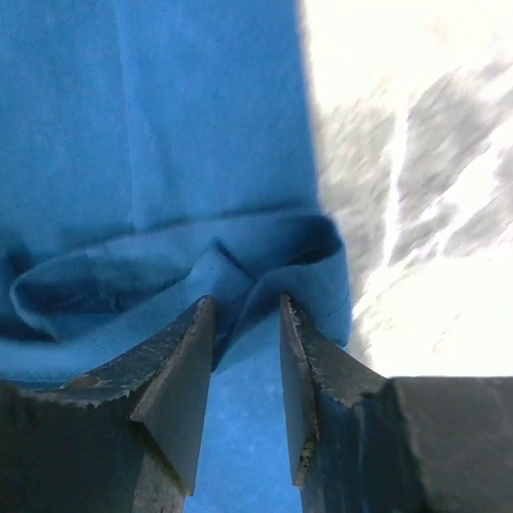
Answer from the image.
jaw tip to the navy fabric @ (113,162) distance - 2.8 inches.
